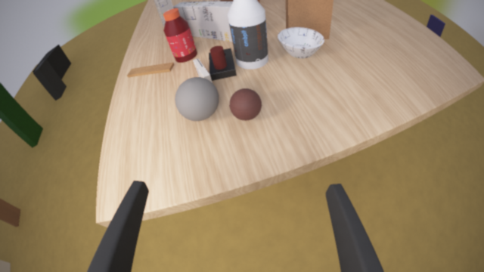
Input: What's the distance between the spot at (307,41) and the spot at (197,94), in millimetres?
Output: 257
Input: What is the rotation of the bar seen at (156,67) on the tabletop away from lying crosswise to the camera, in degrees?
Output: 7
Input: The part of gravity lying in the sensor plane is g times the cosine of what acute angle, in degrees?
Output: 54
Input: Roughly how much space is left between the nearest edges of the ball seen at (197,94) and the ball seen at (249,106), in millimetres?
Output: 15
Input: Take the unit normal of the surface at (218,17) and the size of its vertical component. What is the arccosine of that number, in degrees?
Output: 90
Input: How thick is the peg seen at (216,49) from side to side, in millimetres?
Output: 22
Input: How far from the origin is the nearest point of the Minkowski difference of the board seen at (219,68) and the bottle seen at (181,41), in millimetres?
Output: 37
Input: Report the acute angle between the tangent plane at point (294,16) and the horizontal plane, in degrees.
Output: 90
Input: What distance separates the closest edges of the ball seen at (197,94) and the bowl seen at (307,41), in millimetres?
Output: 149
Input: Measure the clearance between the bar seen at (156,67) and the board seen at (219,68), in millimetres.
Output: 77
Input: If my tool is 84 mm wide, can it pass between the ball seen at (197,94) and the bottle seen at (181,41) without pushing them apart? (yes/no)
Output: Yes.
